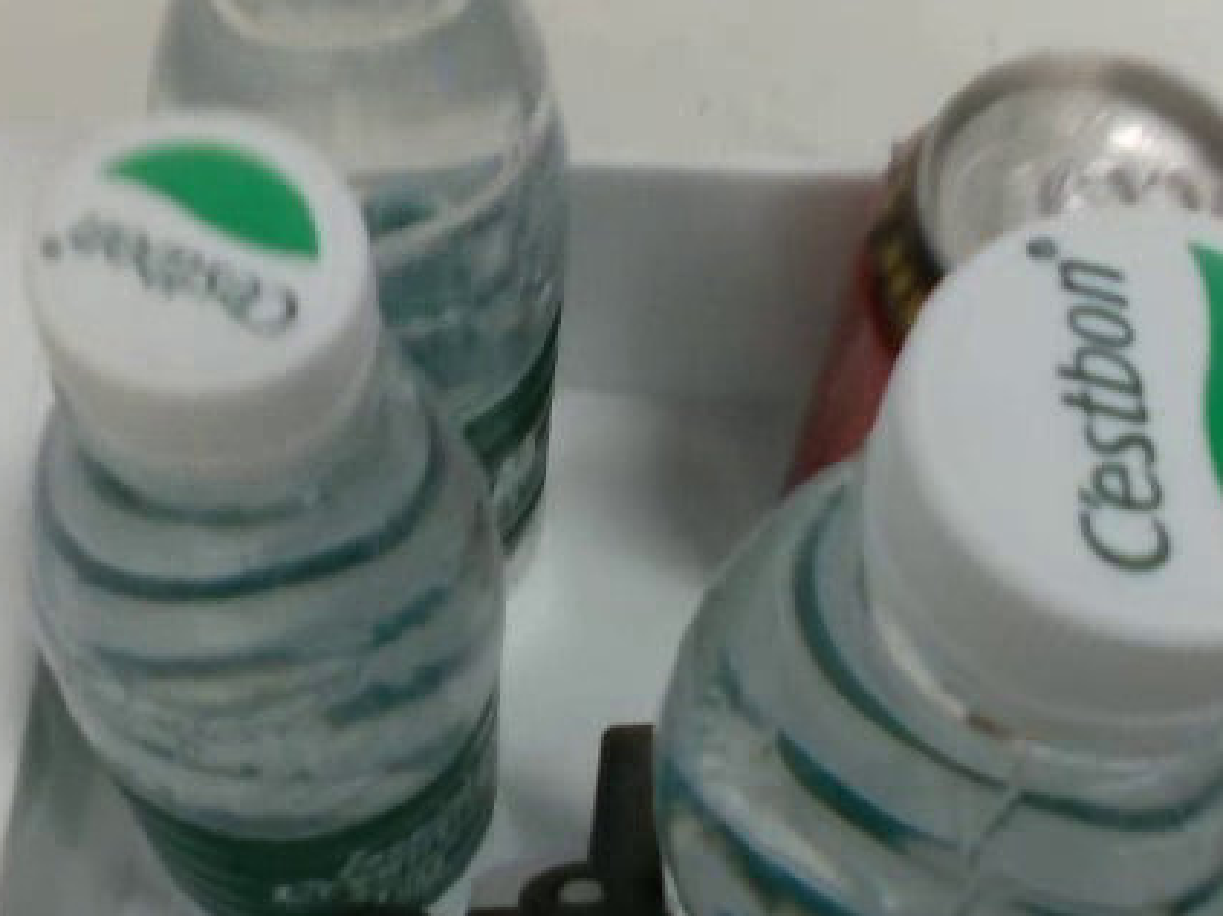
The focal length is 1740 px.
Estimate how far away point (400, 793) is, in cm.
23.2
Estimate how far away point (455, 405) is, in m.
0.26
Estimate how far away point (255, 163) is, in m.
0.17
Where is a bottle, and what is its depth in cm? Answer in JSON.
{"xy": [267, 550], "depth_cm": 18.7}
